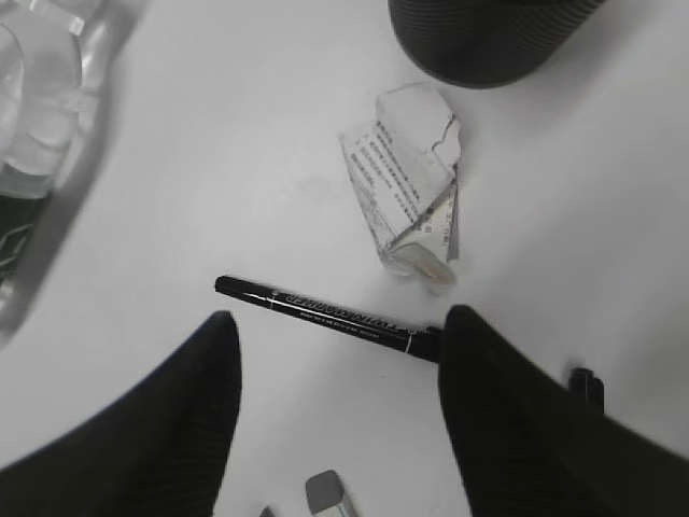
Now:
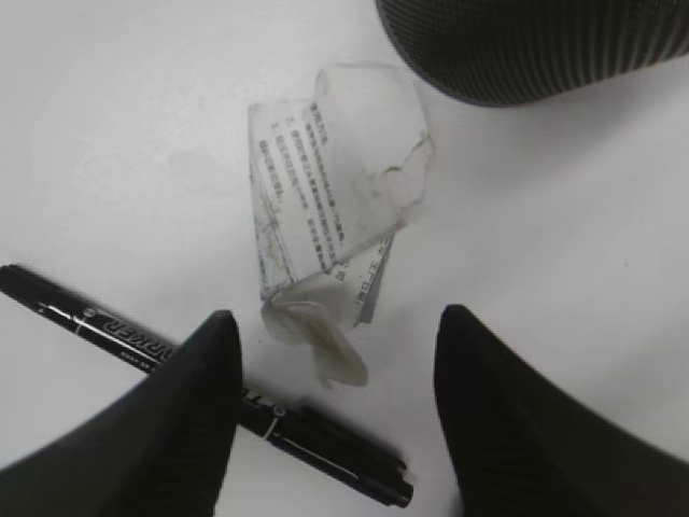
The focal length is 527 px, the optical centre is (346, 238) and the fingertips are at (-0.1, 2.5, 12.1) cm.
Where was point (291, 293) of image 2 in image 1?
[396, 245]
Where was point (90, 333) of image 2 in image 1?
[279, 306]
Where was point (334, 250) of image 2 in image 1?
[415, 208]
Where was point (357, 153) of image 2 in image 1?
[412, 142]
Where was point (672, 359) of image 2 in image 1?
out of view
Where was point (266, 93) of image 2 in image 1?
[347, 125]
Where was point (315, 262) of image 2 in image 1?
[406, 219]
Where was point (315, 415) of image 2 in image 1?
[437, 331]
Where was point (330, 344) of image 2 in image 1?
[432, 275]
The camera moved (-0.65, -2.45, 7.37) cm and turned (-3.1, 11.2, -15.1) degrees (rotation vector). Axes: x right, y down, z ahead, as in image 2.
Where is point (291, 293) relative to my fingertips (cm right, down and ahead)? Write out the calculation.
Match in image 1: (396, 245)
Lens distortion: small
Without the rotation = (396, 245) rotated by (3.1, -11.2, 15.1) degrees = (294, 216)
Parallax in y = 216 - 293 = -77 px
Pixels from centre = 216 - 238 = -22 px
Depth = (focal length × move down - pixels from centre × move ahead) / parallax = (527 × (-2.45) - (-22) × 7.37) / (-77) = (-1291.15 - (-162.14)) / (-77) = -1129.01 / (-77) = 14.7 cm
Right of the camera = (x - centre x) × depth / focal length = (291 - 346) × 14.7 / 527 = -1.5 cm
Down from the camera = (y - centre y) × depth / focal length = (293 - 238) × 14.7 / 527 = 1.5 cm
Offset = (right, down, depth) - fingertips = (-1.5, 1.5, 14.7) - (-0.1, 2.5, 12.1) = (-1.4, -1.0, 2.6) cm
Between the fingers? no
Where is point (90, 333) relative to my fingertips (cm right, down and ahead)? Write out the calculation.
Match in image 1: (279, 306)
Lens distortion: small
Without the rotation = (279, 306) rotated by (3.1, -11.2, 15.1) degrees = (159, 245)
Parallax in y = 245 - 333 = -88 px
Pixels from centre = 245 - 238 = 7 px
Depth = (focal length × move down - pixels from centre × move ahead) / parallax = (527 × (-2.45) - 7 × 7.37) / (-88) = (-1291.15 - 51.59) / (-88) = -1342.74 / (-88) = 15.3 cm
Right of the camera = (x - centre x) × depth / focal length = (90 - 346) × 15.3 / 527 = -7.4 cm
Down from the camera = (y - centre y) × depth / focal length = (333 - 238) × 15.3 / 527 = 2.8 cm
Offset = (right, down, depth) - fingertips = (-7.4, 2.8, 15.3) - (-0.1, 2.5, 12.1) = (-7.3, 0.3, 3.2) cm
Between the fingers? no
